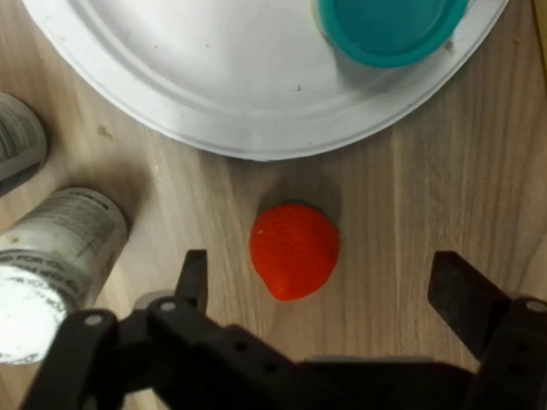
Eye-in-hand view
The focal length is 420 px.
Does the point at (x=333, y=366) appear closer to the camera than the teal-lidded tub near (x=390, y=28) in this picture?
Yes.
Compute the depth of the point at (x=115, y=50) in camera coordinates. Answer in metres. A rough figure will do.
Its depth is about 0.17 m.
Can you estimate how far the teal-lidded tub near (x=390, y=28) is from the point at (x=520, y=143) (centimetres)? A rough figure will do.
Somewhere around 12 cm.
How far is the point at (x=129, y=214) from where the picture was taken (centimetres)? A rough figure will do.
Close to 21 cm.
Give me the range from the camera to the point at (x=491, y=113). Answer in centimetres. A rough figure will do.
Approximately 22 cm.
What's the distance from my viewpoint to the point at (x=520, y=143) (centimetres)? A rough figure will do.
About 23 cm from the camera.
